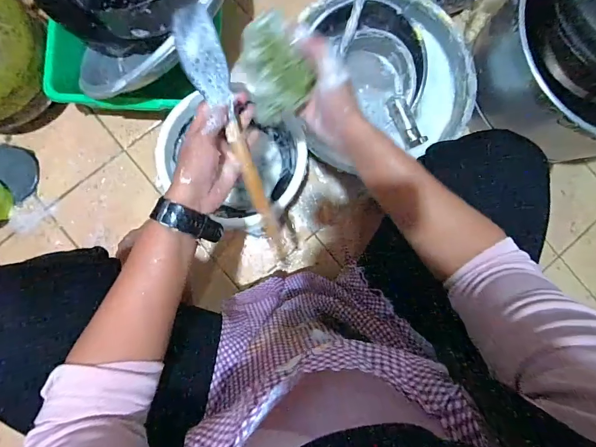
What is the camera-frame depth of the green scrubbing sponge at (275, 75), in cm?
36.1
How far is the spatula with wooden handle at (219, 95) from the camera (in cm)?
40.9
